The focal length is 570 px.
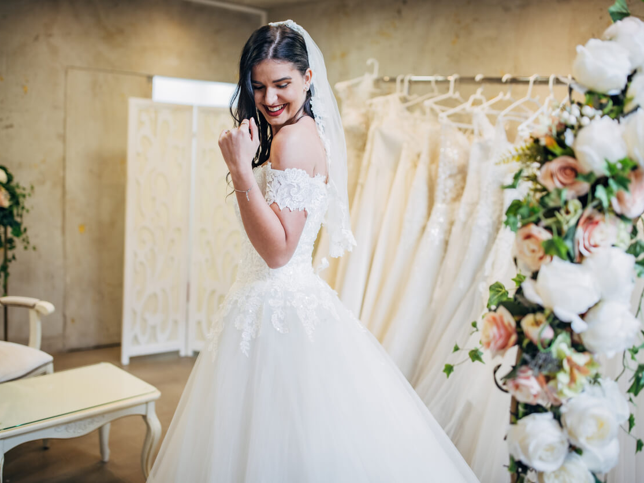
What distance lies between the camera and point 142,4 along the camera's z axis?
444cm

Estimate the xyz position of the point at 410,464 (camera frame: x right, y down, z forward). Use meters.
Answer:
(0.24, 0.59, 1.51)

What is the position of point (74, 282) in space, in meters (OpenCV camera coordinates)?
(-1.93, 0.32, 4.41)

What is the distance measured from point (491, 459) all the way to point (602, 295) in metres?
1.34

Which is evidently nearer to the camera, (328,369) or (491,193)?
(328,369)

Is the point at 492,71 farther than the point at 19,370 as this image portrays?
Yes

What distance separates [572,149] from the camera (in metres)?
1.07

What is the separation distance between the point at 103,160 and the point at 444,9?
276cm

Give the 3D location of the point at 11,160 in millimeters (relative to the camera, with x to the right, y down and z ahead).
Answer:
(-2246, -586, 4095)

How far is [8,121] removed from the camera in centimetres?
405

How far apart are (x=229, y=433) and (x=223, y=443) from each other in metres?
0.03

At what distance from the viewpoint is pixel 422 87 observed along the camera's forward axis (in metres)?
3.65

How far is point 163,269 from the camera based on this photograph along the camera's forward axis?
4335mm

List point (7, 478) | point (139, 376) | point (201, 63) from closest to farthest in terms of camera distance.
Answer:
point (7, 478) → point (139, 376) → point (201, 63)

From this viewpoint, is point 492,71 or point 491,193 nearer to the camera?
point 491,193

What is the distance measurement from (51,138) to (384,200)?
263 centimetres

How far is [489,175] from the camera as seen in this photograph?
106 inches

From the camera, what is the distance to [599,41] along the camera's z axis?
1068mm

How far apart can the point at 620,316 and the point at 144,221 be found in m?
3.70

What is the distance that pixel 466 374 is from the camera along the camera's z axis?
2477 millimetres

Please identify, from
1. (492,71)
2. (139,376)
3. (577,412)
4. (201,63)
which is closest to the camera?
(577,412)

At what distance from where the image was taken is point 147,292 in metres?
4.25

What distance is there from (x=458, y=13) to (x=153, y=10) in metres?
2.42
